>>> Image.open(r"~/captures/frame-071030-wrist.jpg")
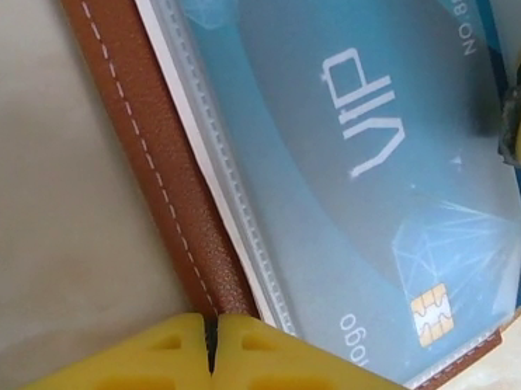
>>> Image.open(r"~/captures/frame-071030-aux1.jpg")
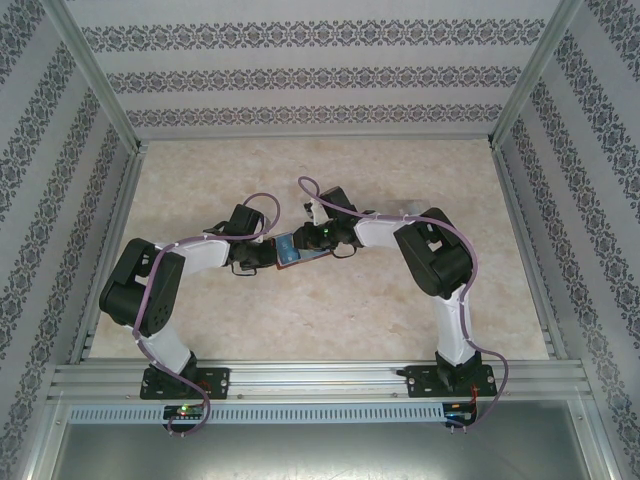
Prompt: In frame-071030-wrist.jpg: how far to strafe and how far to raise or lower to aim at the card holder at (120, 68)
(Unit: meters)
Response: left: 0.013 metres / up: 0.047 metres

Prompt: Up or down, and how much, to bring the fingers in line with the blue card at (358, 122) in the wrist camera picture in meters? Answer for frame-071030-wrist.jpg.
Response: up: 0.035 metres

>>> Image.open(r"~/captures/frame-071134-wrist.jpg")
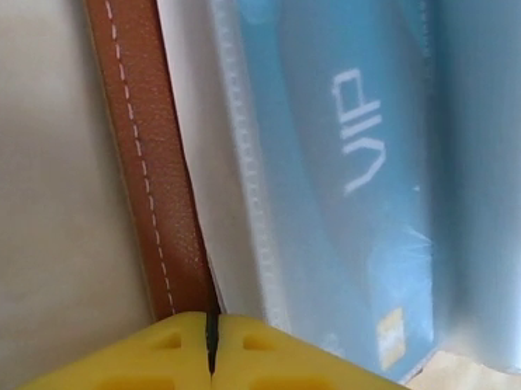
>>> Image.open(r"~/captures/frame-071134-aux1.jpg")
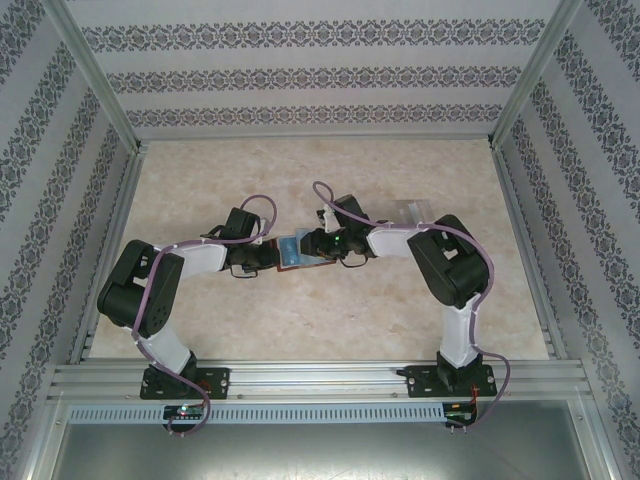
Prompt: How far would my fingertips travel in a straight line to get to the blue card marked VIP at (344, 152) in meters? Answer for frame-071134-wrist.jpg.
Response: 0.039 metres

